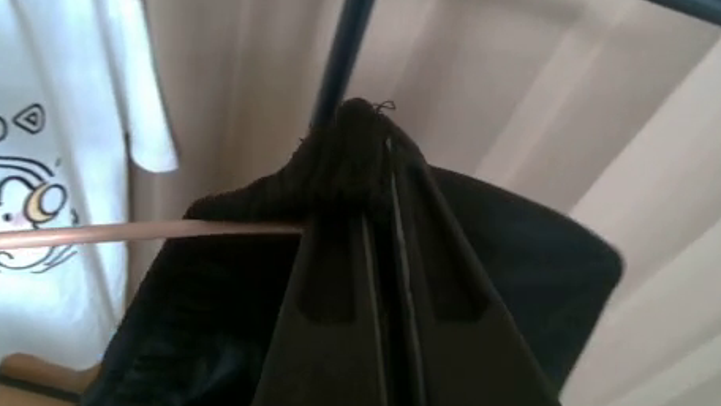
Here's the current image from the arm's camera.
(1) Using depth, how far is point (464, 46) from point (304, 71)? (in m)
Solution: 0.190 m.
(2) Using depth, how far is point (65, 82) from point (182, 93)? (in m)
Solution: 0.144 m.
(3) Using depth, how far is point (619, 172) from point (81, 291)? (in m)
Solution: 0.782 m.
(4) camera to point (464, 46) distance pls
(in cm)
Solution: 60.2 cm.
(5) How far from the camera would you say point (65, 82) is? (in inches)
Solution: 21.8 in.
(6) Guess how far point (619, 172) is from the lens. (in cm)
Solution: 69.4 cm.
